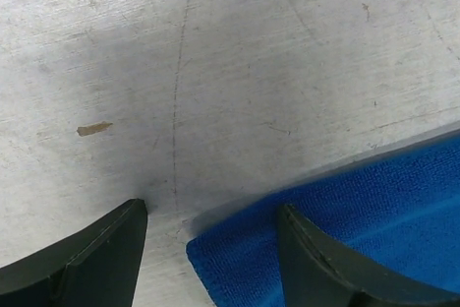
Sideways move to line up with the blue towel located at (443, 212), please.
9.5 cm to the right.
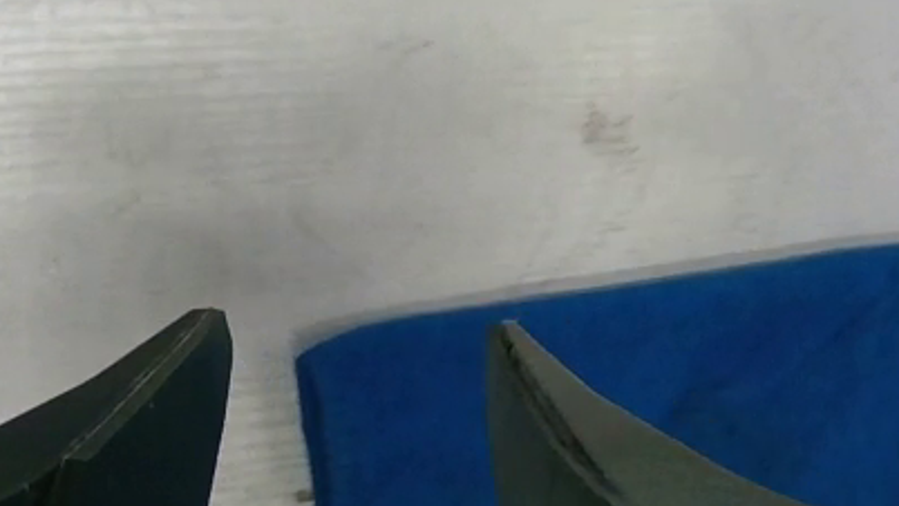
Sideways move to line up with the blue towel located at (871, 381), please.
16.7 cm to the right.
